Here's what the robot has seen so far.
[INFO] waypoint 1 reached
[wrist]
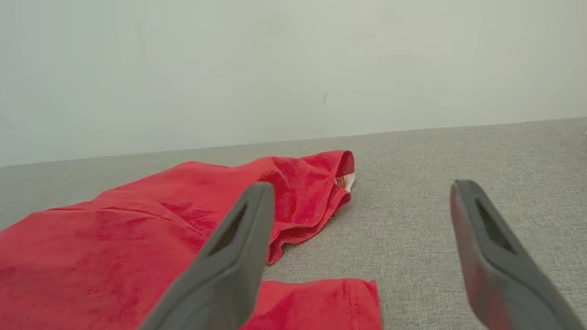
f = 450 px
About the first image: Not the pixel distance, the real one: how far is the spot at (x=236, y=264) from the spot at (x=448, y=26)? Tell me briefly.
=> Somewhere around 61.8 cm.
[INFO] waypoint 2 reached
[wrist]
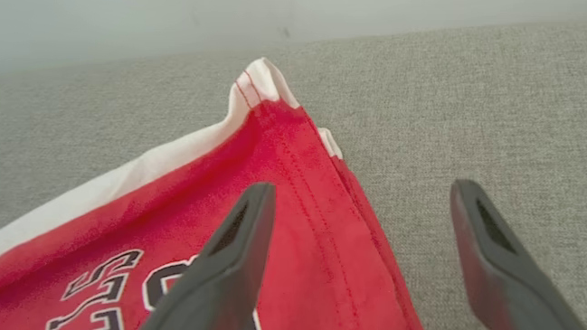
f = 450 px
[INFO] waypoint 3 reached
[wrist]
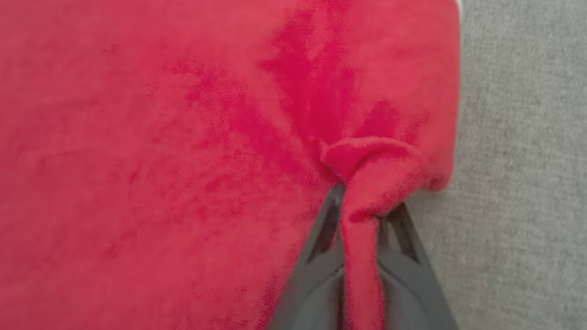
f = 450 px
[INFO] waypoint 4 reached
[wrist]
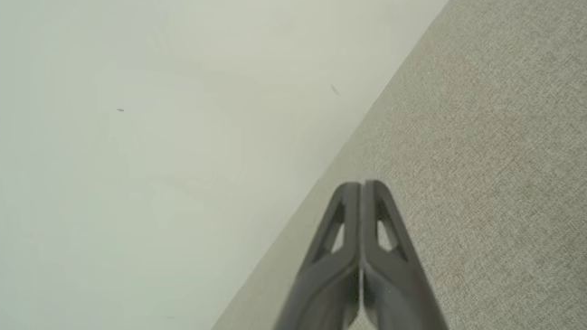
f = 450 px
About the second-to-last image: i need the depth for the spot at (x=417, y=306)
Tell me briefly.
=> Close to 6.8 cm.
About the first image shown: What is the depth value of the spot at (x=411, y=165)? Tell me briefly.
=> 41.0 cm or so.
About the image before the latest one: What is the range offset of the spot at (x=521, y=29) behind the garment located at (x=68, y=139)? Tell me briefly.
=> 2.2 cm behind.
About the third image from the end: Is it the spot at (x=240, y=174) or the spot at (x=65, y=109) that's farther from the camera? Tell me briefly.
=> I think the spot at (x=65, y=109).
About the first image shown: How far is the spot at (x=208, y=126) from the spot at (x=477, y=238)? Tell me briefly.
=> 72.0 cm
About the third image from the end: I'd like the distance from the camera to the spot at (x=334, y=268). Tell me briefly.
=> Approximately 15.2 cm.
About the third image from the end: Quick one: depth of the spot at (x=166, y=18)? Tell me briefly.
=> Estimated at 48.0 cm.
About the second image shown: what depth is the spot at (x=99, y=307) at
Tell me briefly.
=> Estimated at 16.3 cm.
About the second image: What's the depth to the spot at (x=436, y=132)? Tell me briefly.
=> About 19.4 cm from the camera.
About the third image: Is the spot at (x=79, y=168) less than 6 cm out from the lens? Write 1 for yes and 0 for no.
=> 0
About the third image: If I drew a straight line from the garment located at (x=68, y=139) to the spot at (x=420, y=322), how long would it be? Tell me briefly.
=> ~10.5 cm
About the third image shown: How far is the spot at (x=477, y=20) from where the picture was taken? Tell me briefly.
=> That's 15.7 cm.
